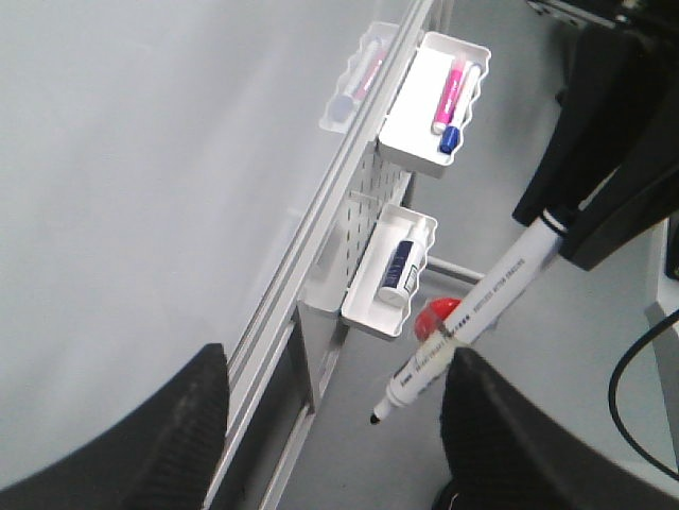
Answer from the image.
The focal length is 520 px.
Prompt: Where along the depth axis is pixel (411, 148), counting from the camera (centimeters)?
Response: 56.5 centimeters

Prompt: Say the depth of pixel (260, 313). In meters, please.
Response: 0.322 meters

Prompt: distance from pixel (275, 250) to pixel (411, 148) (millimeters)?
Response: 287 millimeters

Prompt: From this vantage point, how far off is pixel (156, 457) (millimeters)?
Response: 70 millimeters

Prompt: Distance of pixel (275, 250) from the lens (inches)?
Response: 12.7 inches

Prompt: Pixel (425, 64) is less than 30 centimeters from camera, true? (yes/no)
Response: no

